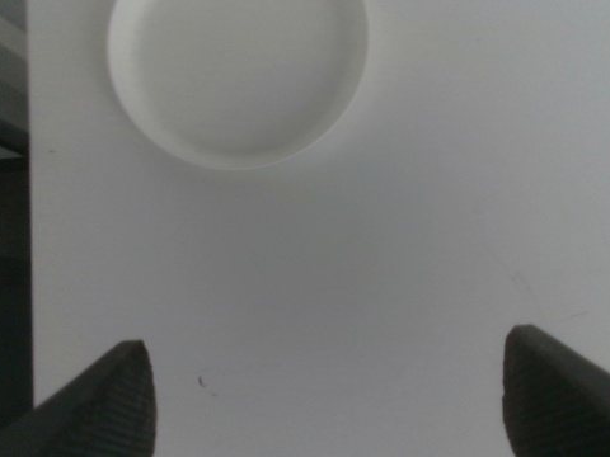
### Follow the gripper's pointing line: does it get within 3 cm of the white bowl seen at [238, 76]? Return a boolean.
False

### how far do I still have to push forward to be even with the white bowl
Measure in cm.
32.7 cm

